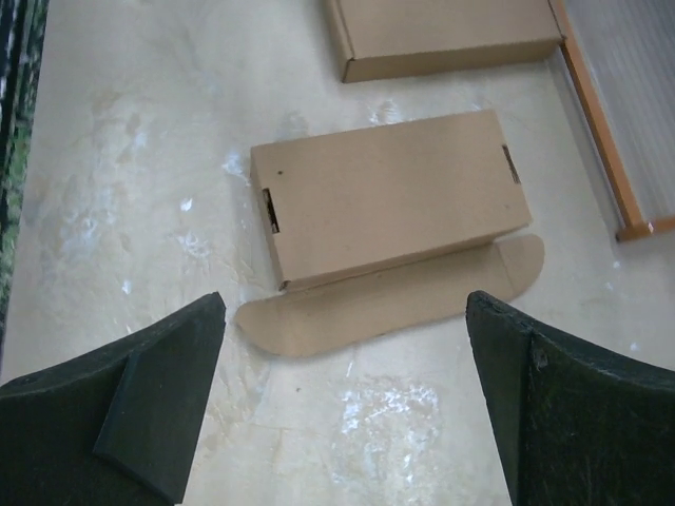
end effector to the box at 385,39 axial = 25.7 centimeters
